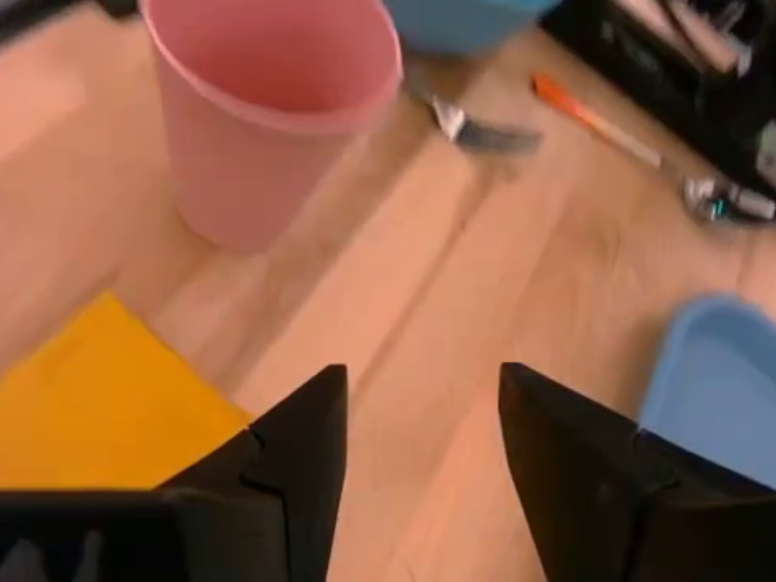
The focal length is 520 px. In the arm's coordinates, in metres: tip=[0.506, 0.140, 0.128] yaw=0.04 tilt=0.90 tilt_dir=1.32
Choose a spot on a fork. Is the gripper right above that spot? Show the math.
Fork: at (474, 131)
Where the gripper would land: (291, 473)
Offset right in the image ≈ 0.097 m
Offset up in the image ≈ 0.207 m
Image right, in the arm's axes = (cos(yaw), sin(yaw)) = (cos(0.04), sin(0.04)) = (0.999, 0.040)
Image up, in the arm's axes = (-sin(yaw), cos(yaw)) = (-0.040, 0.999)
Move = offset right × image right + offset up × image up = 0.097 × (0.999, 0.040) + 0.207 × (-0.040, 0.999) = (0.089, 0.211) m
Goal = tip + move = (0.506, 0.140) + (0.089, 0.211) = (0.595, 0.351) m
Distance to move = √(0.089² + 0.211²) = 0.229 m
Lined up (within 0.02 m)? 0.229 ≥ 0.02, so no
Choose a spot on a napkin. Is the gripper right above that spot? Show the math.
Napkin: at (62, 403)
Where the gripper would land: (291, 473)
Offset right in the image ≈ -0.086 m
Offset up in the image ≈ 0.016 m
Image right, in the arm's axes = (cos(yaw), sin(yaw)) = (cos(0.04), sin(0.04)) = (0.999, 0.040)
Image up, in the arm's axes = (-sin(yaw), cos(yaw)) = (-0.040, 0.999)
Move = offset right × image right + offset up × image up = -0.086 × (0.999, 0.040) + 0.016 × (-0.040, 0.999) = (-0.087, 0.013) m
Goal = tip + move = (0.506, 0.140) + (-0.087, 0.013) = (0.419, 0.153) m
Distance to move = √((-0.087)² + 0.013²) = 0.088 m
Lined up (within 0.02 m)? 0.088 ≥ 0.02, so no
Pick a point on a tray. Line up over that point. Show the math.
Tray: at (759, 396)
Where the gripper would land: (291, 473)
Offset right in the image ≈ 0.294 m
Offset up in the image ≈ 0.061 m
Image right, in the arm's axes = (cos(yaw), sin(yaw)) = (cos(0.04), sin(0.04)) = (0.999, 0.040)
Image up, in the arm's axes = (-sin(yaw), cos(yaw)) = (-0.040, 0.999)
Move = offset right × image right + offset up × image up = 0.294 × (0.999, 0.040) + 0.061 × (-0.040, 0.999) = (0.291, 0.073) m
Goal = tip + move = (0.506, 0.140) + (0.291, 0.073) = (0.797, 0.213) m
Distance to move = √(0.291² + 0.073²) = 0.300 m
Lined up before moving (within 0.02 m)? 0.300 ≥ 0.02, so no
